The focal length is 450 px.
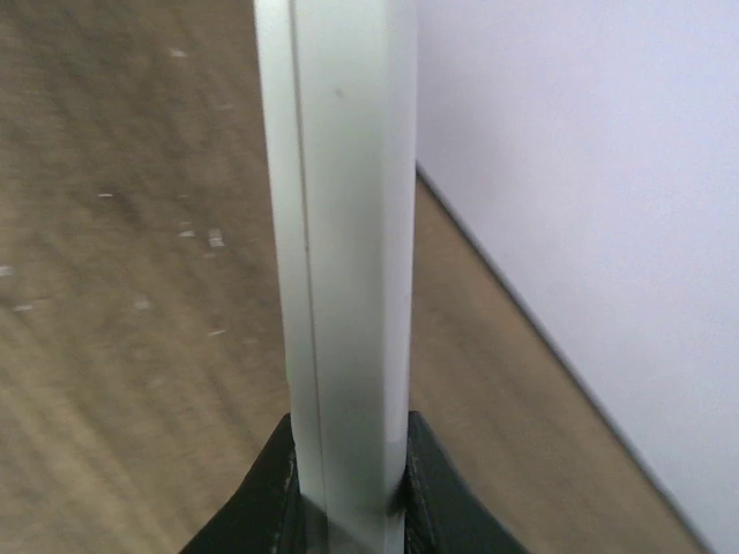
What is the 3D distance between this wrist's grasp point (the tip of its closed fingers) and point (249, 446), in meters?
0.206

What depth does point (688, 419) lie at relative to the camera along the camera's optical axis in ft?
1.455

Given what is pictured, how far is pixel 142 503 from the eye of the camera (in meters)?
0.234

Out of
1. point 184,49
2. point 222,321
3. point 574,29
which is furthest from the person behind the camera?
point 184,49

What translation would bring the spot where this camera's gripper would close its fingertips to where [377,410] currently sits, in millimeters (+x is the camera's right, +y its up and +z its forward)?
(0, 16, -34)

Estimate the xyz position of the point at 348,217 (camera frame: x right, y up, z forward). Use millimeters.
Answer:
(-2, 7, 52)

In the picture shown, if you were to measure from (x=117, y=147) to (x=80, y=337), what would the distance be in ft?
0.469

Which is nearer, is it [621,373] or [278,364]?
[278,364]

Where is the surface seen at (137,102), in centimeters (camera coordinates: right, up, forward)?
(-17.7, 13.5, 34.4)

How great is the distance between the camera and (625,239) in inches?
16.21

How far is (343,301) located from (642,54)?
1.325 ft

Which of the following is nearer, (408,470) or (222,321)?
(408,470)

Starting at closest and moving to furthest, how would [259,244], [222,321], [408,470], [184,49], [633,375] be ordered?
[408,470], [222,321], [259,244], [184,49], [633,375]

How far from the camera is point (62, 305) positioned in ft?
0.840

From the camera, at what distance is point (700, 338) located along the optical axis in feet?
1.331

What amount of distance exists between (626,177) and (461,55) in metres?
0.192

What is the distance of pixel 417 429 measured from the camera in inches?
3.11

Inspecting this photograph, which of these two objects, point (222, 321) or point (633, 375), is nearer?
point (222, 321)

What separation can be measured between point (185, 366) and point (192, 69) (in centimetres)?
26.3

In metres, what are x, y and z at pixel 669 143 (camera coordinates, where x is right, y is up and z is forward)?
(0.244, 0.108, 0.360)

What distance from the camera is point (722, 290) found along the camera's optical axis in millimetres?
379

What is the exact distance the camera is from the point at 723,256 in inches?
14.50

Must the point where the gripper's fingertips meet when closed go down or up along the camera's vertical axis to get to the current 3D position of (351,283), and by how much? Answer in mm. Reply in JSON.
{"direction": "up", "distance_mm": 34}

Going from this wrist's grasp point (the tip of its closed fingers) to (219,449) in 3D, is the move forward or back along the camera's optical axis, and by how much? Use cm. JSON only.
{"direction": "forward", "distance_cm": 17.0}

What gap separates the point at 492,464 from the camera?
36.2 cm

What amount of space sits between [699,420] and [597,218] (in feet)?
0.739

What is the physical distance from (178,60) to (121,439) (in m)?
0.309
